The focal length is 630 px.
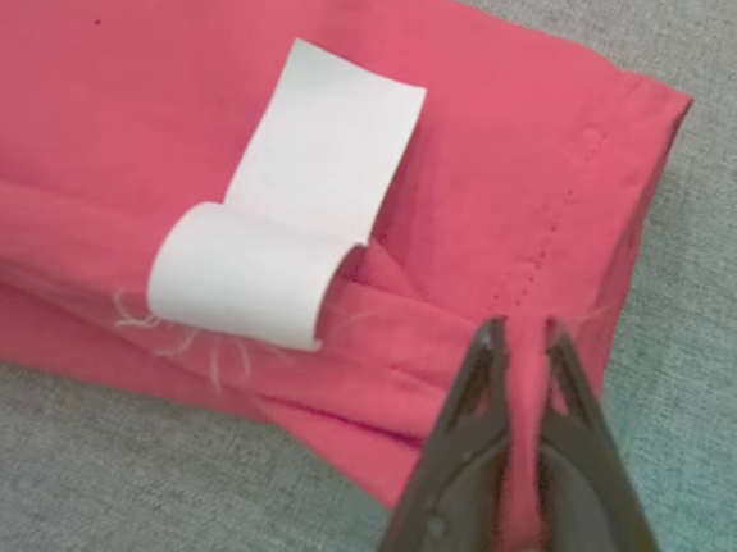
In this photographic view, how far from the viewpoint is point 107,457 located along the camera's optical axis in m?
0.14

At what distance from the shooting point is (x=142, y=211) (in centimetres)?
13.8

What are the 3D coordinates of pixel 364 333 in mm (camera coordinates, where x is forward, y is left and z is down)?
(114, 0, 10)

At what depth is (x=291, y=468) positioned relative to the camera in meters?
0.13

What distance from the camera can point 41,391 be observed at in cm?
14.2

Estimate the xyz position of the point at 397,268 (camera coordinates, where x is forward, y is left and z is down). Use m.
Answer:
(0.120, -0.006, -0.001)

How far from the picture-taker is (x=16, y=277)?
0.424 ft

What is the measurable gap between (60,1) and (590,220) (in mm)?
133

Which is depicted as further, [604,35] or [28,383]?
[604,35]

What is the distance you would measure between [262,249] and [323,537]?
2.23 inches

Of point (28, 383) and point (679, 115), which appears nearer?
point (679, 115)

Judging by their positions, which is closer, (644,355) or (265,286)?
(265,286)

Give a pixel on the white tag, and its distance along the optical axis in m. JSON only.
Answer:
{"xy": [319, 145], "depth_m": 0.130}

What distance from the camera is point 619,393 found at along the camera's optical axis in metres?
0.13

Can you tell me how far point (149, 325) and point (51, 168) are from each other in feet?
0.15

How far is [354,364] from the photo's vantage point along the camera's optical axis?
0.372ft

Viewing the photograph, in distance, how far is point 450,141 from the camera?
0.14 m
